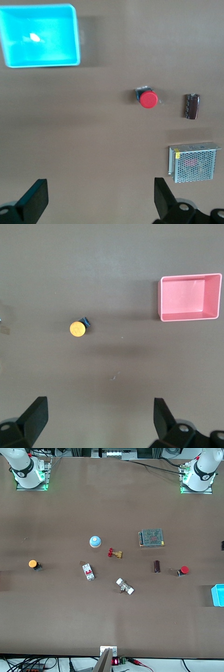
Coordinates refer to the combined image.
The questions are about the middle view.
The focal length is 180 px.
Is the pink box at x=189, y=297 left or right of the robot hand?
Easy: right.

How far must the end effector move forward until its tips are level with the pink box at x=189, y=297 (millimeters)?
356 millimeters or so.

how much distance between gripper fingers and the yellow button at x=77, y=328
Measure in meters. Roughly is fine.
Something like 0.31 meters.

